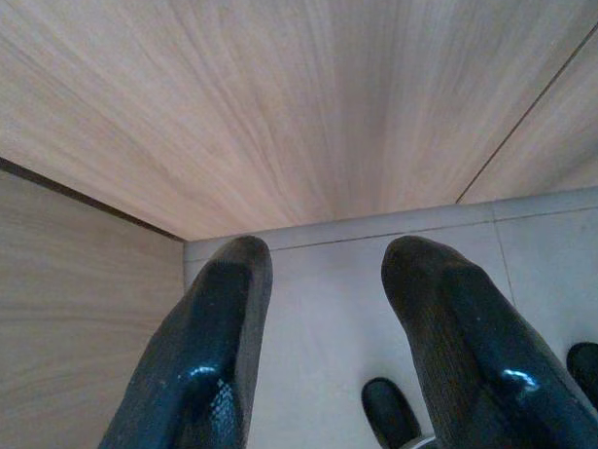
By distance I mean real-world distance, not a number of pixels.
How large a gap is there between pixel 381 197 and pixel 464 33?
13.42 inches

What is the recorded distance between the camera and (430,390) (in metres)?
0.08

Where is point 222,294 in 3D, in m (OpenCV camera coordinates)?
(-0.013, 0.012, 0.066)

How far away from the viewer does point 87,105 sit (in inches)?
11.49

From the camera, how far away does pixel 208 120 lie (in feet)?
1.07

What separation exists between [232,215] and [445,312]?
1.831 feet

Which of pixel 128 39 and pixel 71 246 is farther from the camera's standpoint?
pixel 71 246

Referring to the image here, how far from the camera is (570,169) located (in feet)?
1.76

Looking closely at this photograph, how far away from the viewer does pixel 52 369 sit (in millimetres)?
394

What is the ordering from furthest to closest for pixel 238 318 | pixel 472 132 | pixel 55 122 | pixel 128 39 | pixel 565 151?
pixel 565 151 > pixel 472 132 > pixel 55 122 > pixel 128 39 > pixel 238 318

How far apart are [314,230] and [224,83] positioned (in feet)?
1.52

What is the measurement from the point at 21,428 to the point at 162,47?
351mm

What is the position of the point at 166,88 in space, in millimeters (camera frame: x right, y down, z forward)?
(-93, -96, 280)

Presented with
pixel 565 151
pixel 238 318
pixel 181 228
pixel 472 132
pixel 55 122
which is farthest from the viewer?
pixel 181 228

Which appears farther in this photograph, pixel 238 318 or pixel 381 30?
pixel 381 30

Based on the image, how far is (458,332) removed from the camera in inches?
2.52

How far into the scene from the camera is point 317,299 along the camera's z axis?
2.287 feet

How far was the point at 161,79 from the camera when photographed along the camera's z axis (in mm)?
271

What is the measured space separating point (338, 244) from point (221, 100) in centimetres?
44.6

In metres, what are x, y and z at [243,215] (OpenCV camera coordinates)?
(-0.086, -0.014, 0.616)

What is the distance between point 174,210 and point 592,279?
67.4 centimetres

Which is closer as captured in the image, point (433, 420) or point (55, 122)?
point (433, 420)

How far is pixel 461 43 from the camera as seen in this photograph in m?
0.26
